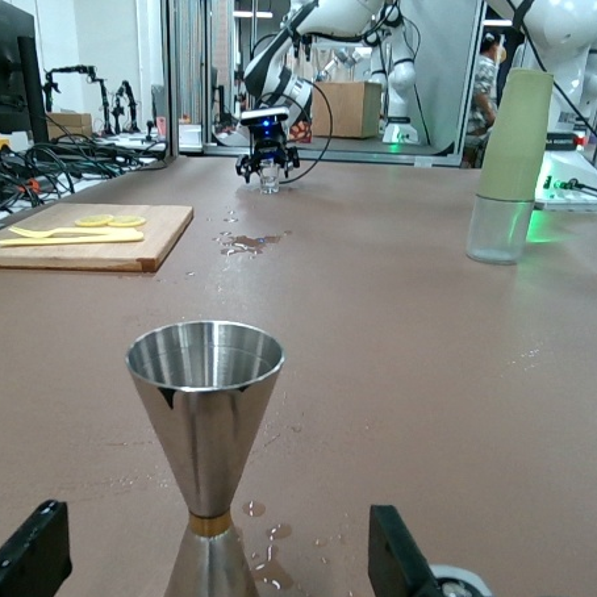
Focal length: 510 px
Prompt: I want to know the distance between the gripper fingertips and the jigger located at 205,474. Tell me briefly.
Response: Something like 1.9 centimetres.

